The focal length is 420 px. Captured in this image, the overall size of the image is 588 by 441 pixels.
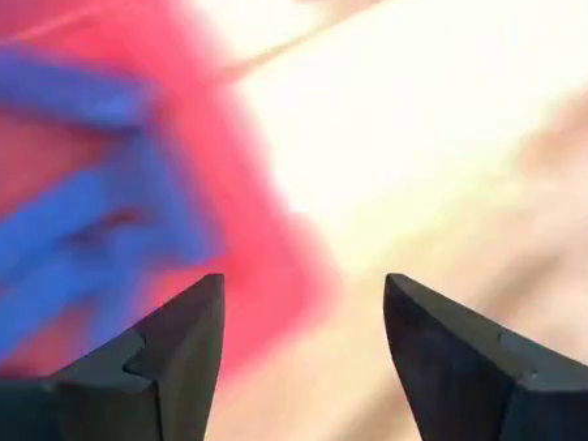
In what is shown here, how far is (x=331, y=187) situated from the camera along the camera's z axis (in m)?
0.269

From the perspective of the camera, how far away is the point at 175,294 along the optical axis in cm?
22.3

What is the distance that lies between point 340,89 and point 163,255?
148mm

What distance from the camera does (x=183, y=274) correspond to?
0.229 m

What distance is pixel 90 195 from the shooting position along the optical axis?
0.642 feet

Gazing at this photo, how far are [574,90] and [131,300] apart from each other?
1.219ft

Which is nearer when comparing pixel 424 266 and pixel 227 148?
pixel 227 148

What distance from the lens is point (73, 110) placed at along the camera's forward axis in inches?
8.02

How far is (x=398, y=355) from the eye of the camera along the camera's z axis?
0.318ft

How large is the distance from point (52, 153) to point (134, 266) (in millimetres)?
69

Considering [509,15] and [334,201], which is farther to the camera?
[509,15]

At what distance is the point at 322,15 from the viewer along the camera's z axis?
25.8 centimetres

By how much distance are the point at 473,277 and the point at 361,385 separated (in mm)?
118

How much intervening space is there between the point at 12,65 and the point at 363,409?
28.8 cm

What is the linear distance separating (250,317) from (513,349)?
19.7cm

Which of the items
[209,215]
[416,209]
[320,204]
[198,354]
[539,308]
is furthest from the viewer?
[539,308]

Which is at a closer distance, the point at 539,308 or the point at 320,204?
the point at 320,204

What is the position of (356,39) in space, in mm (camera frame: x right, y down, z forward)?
(39, -114, 269)

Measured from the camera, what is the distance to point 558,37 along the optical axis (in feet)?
1.124

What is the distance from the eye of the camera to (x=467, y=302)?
32.2cm

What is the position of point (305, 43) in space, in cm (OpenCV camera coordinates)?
(0.7, -10.6, 25.5)

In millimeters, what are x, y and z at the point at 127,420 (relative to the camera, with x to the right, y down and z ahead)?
(-19, 23, 47)

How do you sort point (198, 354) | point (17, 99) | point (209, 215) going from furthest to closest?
1. point (209, 215)
2. point (17, 99)
3. point (198, 354)
